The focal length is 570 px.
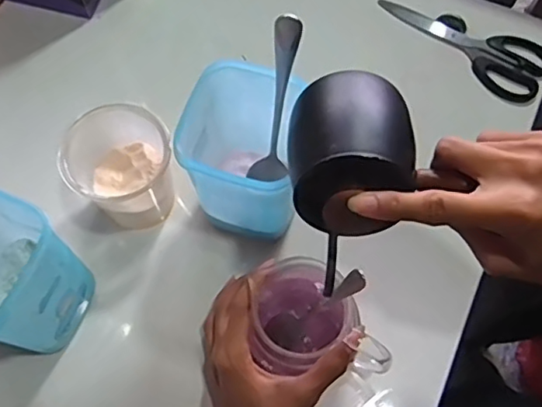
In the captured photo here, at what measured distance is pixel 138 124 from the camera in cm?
48.3

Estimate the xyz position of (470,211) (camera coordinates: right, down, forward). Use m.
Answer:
(0.105, 0.004, 0.299)

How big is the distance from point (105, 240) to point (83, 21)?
0.253m

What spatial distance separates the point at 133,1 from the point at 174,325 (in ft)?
1.176

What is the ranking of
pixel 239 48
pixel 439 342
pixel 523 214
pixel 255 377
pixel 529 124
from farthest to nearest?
pixel 239 48 > pixel 529 124 > pixel 439 342 > pixel 255 377 > pixel 523 214

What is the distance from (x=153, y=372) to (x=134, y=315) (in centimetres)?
5.3

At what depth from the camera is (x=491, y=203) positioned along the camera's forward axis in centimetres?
29.6

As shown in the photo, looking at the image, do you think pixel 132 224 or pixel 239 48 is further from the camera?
pixel 239 48

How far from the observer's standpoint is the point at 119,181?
503mm

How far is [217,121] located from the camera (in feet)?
1.618

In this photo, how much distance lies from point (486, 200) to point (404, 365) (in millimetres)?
235

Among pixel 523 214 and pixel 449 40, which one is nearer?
pixel 523 214

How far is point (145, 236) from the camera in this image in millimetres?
534

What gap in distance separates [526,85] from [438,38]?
102 mm

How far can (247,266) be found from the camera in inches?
20.51

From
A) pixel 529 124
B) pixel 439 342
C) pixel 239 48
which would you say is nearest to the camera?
pixel 439 342

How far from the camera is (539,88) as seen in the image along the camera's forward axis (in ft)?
1.896

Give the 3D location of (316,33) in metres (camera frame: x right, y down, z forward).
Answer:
(0.051, -0.192, 0.639)

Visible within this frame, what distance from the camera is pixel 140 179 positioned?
0.501m

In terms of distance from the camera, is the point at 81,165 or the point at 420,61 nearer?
the point at 81,165

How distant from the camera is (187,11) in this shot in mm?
643

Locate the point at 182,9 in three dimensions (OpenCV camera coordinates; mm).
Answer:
(-100, -219, 642)

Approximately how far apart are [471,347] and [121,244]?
101.4 centimetres
